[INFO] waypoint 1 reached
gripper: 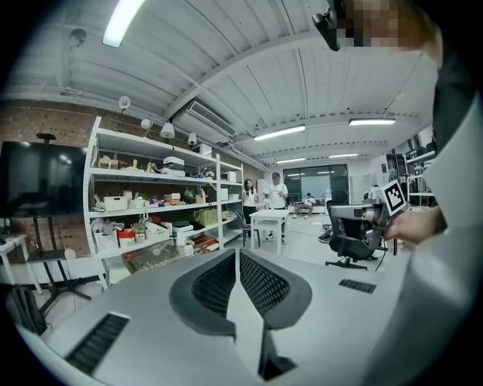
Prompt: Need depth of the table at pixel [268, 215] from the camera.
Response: 6.2 ft

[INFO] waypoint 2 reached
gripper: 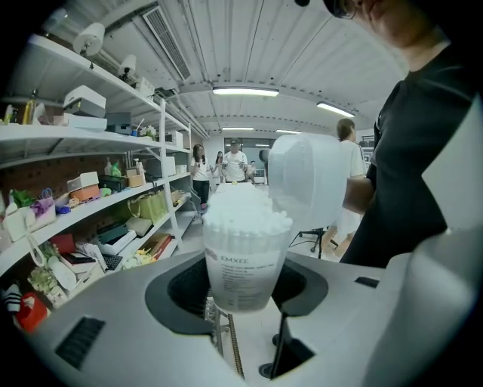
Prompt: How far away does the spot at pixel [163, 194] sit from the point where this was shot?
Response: 3.9 ft

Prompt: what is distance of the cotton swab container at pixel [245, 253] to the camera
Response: 0.2 ft

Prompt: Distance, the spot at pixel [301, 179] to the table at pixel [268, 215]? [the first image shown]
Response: 15.3 ft

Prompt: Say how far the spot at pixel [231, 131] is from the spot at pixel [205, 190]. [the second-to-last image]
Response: 4.8 ft

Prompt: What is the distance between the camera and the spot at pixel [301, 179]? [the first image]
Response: 17.9 ft

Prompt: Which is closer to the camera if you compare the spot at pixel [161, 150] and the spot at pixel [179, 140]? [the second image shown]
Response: The spot at pixel [161, 150]

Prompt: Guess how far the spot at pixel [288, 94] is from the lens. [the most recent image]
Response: 5.9 ft

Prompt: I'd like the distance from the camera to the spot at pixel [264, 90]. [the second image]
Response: 5.1 ft

